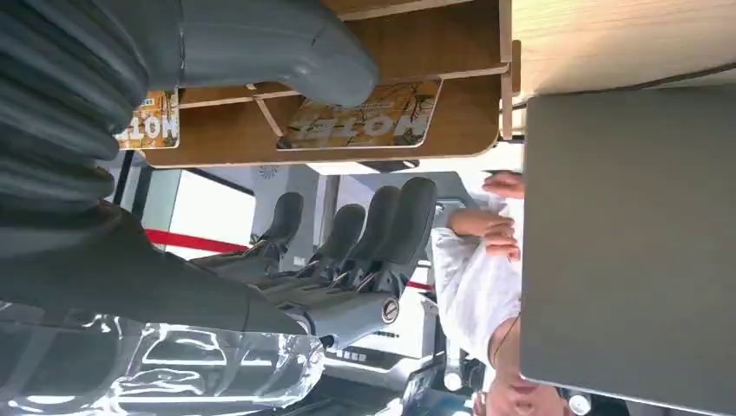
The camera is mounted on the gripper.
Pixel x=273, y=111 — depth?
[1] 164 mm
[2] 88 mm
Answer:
1
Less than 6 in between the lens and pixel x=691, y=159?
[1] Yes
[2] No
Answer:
2
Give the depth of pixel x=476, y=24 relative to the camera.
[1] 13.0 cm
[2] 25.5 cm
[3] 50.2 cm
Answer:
1
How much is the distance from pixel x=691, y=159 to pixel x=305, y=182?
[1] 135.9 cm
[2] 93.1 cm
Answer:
1
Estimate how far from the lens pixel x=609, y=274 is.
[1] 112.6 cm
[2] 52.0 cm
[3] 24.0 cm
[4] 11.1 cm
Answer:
3
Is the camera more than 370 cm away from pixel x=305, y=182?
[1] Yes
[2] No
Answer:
2
